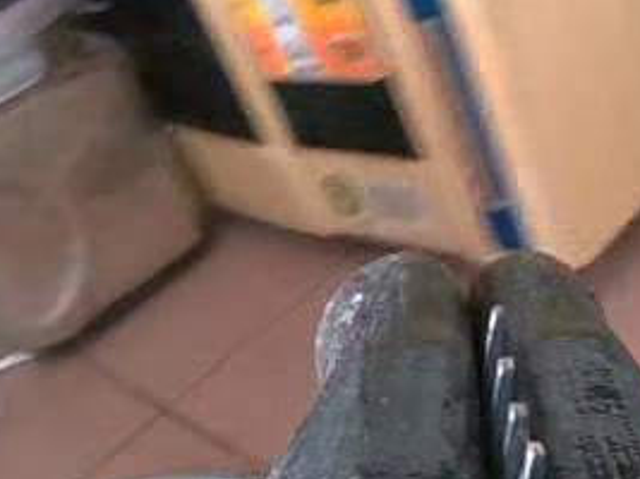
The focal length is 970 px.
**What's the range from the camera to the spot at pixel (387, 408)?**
6.8 centimeters

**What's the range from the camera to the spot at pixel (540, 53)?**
29.7 centimeters

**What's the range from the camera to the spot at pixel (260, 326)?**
41.3 centimeters

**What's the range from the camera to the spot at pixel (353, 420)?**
6.7 centimeters

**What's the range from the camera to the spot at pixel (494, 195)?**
32.2 centimeters

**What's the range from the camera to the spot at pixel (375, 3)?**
30.2 centimeters

